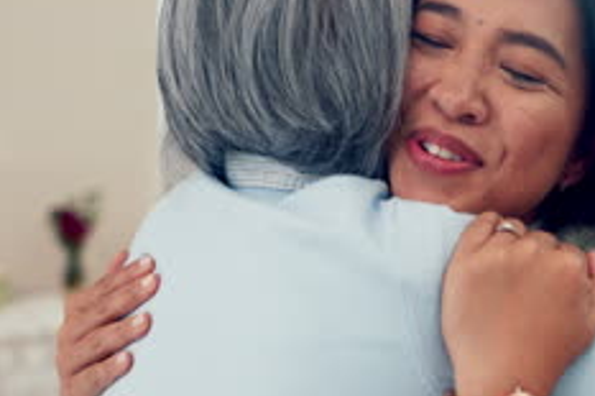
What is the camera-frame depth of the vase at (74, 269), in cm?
318.4
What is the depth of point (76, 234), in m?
3.161
